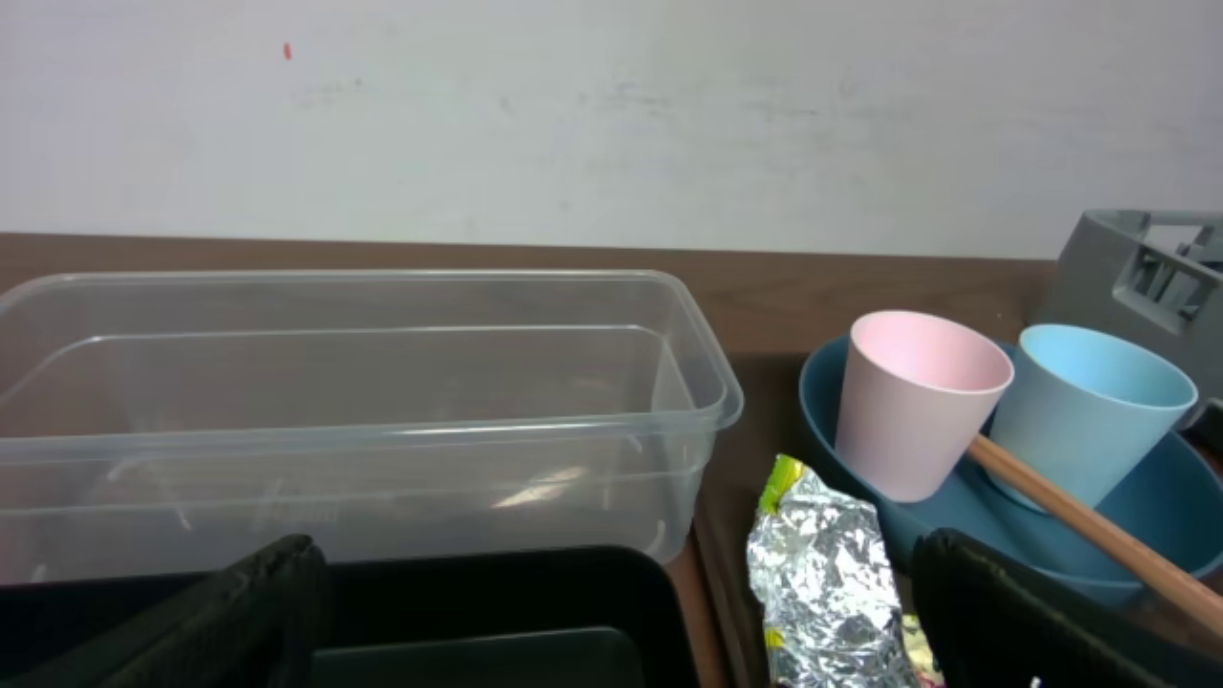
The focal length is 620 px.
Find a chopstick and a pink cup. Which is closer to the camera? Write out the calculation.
Chopstick: pixel (1157, 572), depth ≈ 23.7 cm
Pink cup: pixel (920, 392), depth ≈ 28.1 cm
Compare the depths: 23.7 < 28.1
Closer to the camera: chopstick
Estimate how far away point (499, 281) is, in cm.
32.8
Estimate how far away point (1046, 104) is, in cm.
58.3
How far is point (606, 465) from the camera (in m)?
0.25
